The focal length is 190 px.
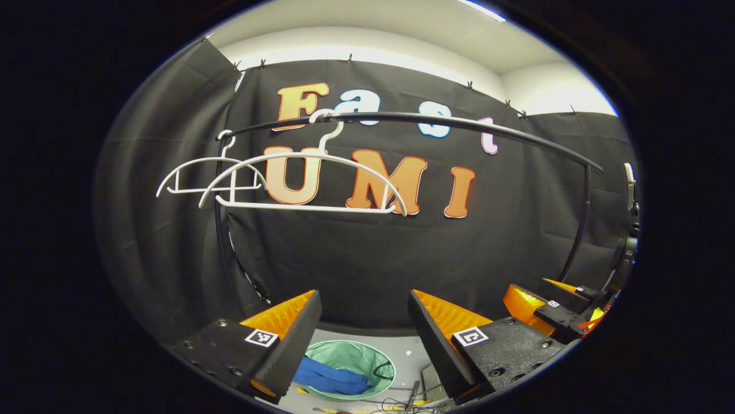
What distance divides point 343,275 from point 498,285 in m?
0.938

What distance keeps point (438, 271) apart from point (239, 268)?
1.187 m

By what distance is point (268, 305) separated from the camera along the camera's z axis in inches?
39.85

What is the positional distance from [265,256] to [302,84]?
1.054m

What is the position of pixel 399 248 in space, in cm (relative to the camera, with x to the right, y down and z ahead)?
(16.1, 23.7, 88.9)

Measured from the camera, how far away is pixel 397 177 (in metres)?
0.767

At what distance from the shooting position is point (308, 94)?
26.44 inches

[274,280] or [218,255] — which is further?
[274,280]

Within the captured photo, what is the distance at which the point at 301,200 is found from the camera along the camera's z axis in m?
0.812

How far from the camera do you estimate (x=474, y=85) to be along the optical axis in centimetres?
68.9

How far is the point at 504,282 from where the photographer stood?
2.611ft

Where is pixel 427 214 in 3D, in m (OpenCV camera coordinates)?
(0.283, 0.041, 0.828)

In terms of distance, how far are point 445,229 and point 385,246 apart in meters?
0.312

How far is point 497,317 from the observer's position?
0.829 m

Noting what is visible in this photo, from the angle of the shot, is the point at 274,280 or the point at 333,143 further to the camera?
the point at 274,280

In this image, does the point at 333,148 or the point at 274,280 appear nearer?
the point at 333,148

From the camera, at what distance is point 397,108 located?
704 mm

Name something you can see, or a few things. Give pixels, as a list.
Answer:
- round green hamper [380,358]
- blue garment [332,381]
- black rail [459,123]
